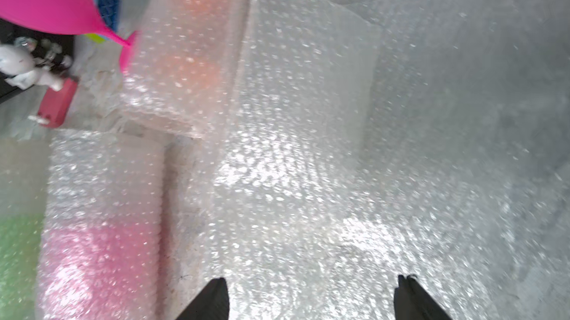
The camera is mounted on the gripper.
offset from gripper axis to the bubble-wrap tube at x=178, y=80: 115 mm left, then 35 mm up.
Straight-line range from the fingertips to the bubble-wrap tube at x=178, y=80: 208 mm.
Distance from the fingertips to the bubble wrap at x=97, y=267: 236 mm.
